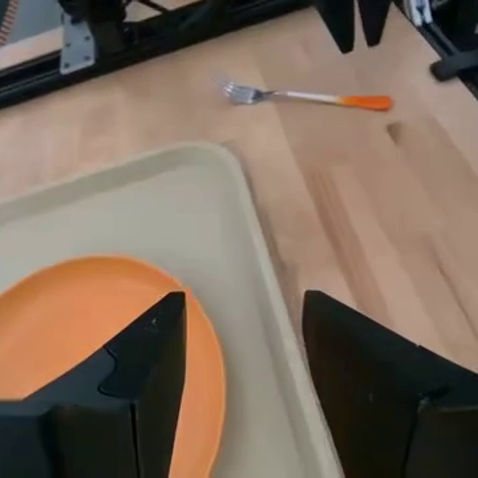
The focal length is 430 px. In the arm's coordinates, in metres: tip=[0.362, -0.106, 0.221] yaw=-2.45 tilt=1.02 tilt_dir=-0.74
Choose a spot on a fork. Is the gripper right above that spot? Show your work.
Fork: pixel (308, 96)
Where the gripper would land: (299, 474)
Gap right in the picture ≈ 0.060 m
Gap up in the picture ≈ 0.380 m
Picture right, in the arm's axes = (cos(yaw), sin(yaw)) = (cos(-2.45), sin(-2.45)) = (-0.770, -0.638)
Picture up, in the arm's axes = (-sin(yaw), cos(yaw)) = (0.638, -0.770)
Move = gap right · picture right + gap up · picture up = 0.060 · (-0.770, -0.638) + 0.380 · (0.638, -0.770) = (0.196, -0.331) m
Target = tip + move = (0.362, -0.106) + (0.196, -0.331) = (0.558, -0.437) m
Length of the move = √(0.196² + (-0.331)²) = 0.385 m
Lined up (within 0.02 m)? 0.385 ≥ 0.02, so no
